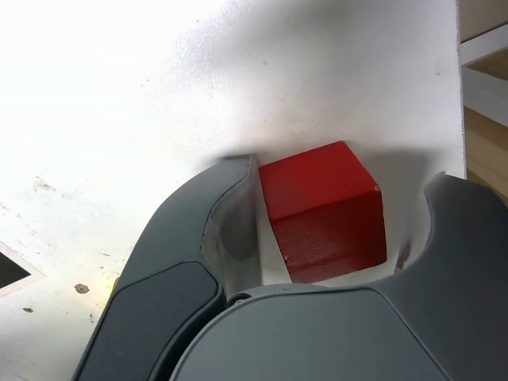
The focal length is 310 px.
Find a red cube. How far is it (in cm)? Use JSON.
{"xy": [323, 202], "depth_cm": 10.8}
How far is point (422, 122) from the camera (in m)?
0.138
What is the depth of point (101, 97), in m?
0.119
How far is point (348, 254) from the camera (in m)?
0.117
